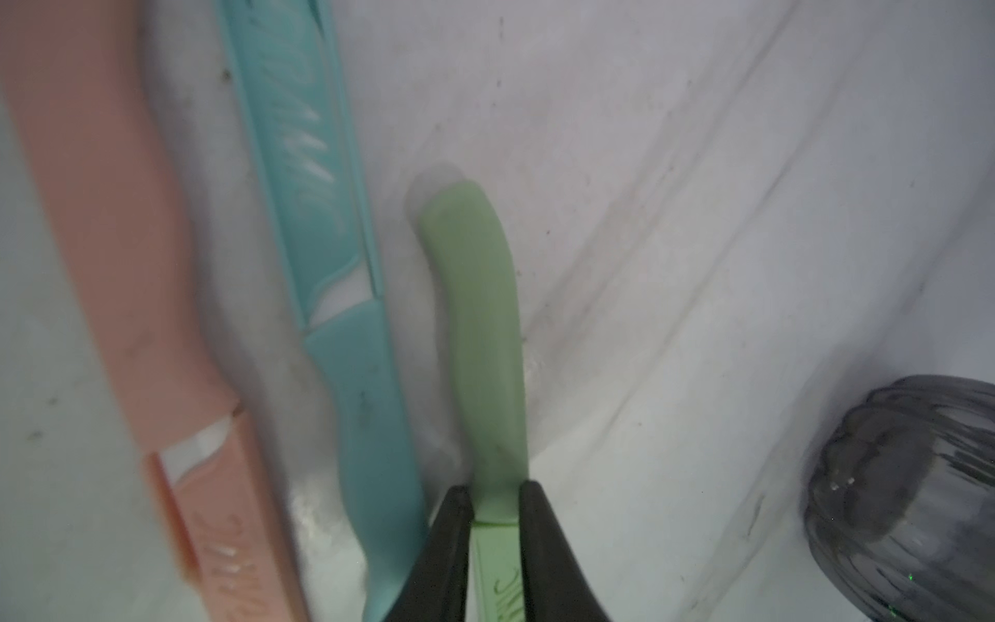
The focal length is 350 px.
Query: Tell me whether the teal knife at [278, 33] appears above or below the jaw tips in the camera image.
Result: above
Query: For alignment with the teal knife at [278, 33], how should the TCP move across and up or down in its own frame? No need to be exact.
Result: 4 centimetres to the left; 10 centimetres up
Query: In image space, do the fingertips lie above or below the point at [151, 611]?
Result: above
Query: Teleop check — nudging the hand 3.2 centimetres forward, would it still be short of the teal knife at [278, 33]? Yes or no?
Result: no
